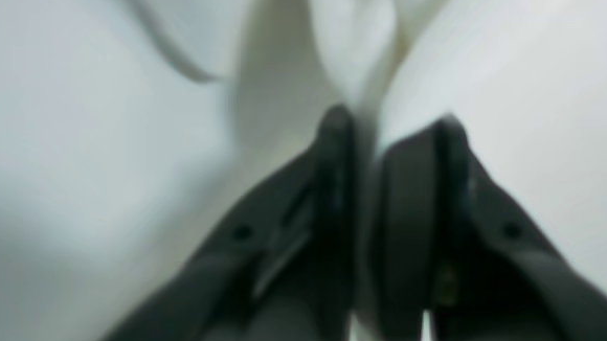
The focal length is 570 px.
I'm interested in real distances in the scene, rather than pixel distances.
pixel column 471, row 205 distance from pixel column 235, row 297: 3.9 centimetres
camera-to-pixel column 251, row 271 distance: 7.9 centimetres
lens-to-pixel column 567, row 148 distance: 14.9 centimetres
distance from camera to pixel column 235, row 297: 7.5 centimetres
